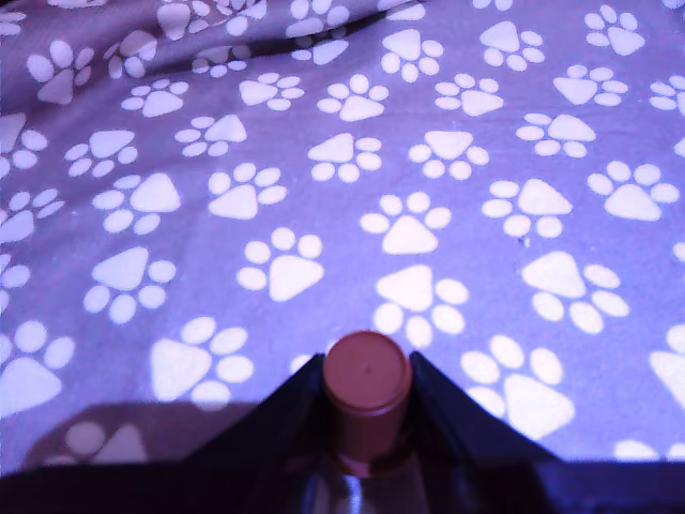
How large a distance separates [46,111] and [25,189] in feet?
0.138

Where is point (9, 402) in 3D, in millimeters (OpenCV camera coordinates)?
(-102, 43, 147)

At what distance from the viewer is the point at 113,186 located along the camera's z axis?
0.666 feet

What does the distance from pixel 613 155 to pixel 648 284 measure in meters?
0.065

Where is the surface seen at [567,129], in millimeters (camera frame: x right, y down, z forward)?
(97, -58, 213)

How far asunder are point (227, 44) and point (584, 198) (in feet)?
0.615

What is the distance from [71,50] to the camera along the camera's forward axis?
218 mm

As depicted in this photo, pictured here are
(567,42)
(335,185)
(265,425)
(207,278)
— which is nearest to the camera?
(265,425)

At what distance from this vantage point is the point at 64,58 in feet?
0.707

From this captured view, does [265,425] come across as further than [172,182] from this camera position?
No

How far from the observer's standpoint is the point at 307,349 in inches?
6.07

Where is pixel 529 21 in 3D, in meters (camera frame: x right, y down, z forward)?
(0.095, -0.124, 0.251)

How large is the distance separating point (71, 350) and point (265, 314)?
6.3 cm

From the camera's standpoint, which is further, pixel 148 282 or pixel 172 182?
pixel 172 182

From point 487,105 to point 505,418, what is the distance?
14.8 cm

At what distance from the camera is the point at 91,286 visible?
172 mm

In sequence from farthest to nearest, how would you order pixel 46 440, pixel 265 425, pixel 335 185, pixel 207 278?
1. pixel 335 185
2. pixel 207 278
3. pixel 46 440
4. pixel 265 425

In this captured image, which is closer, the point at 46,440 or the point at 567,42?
the point at 46,440

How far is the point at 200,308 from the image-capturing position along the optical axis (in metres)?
0.165

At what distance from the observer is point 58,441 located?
13.9 centimetres

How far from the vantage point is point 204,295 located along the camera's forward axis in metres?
0.169

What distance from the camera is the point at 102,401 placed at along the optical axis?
146 mm

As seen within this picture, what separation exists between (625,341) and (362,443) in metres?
0.095
